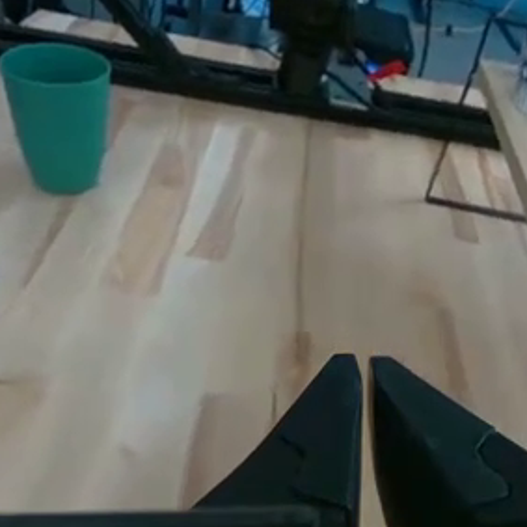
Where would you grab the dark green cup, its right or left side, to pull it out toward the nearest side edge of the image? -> left
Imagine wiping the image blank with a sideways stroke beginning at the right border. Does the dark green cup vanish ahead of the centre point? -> no
